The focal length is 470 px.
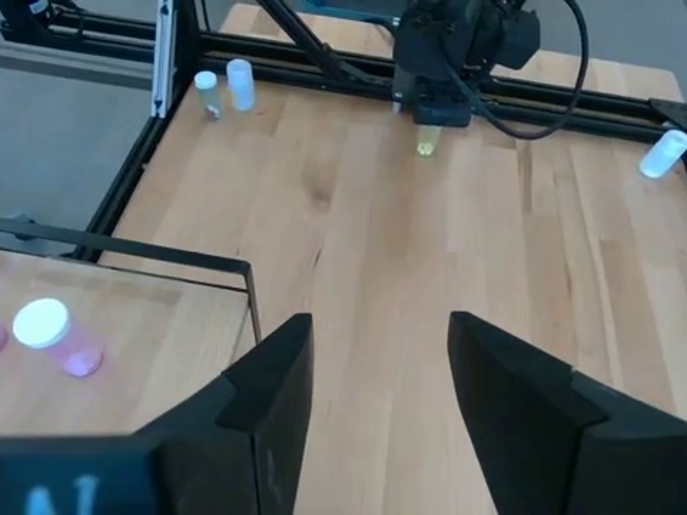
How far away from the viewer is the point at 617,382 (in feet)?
1.534

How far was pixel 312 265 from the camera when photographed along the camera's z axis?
1.704ft

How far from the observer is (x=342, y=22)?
0.769 metres

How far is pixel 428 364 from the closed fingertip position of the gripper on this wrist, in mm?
375

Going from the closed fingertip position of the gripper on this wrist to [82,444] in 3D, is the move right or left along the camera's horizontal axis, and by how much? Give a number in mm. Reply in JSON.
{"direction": "left", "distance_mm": 30}

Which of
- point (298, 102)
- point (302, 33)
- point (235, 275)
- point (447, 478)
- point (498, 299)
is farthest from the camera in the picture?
point (298, 102)

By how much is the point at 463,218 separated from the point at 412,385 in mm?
225

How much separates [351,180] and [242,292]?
298 mm

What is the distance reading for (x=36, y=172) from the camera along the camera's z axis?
1589 millimetres

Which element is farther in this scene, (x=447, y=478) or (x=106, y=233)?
(x=106, y=233)

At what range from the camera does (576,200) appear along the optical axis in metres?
0.598

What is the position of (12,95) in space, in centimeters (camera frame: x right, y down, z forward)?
(-130.8, -64.1, 178.7)

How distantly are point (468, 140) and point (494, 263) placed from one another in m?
0.204

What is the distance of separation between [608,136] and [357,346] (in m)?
0.503

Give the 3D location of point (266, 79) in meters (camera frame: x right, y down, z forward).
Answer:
(-0.114, -0.266, 0.682)

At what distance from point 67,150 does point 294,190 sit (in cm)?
145.9

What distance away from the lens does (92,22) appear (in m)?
0.691

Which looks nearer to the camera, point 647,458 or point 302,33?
point 647,458

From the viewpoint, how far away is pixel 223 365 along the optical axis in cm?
30.2

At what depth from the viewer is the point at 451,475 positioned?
1.347 ft

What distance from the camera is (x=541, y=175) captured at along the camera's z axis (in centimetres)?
61.9

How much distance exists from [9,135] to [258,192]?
1.620 meters

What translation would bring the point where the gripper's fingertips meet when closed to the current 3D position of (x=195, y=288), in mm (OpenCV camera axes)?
(-118, 5, 223)

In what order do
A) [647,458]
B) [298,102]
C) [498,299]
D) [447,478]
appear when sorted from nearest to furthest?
[647,458], [447,478], [498,299], [298,102]

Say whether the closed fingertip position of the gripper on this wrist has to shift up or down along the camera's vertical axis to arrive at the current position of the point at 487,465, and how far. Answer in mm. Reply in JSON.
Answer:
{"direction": "down", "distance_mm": 25}

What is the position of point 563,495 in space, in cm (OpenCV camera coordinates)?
(3.1, 3.4, 6.5)

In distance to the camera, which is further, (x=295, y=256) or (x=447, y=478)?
(x=295, y=256)
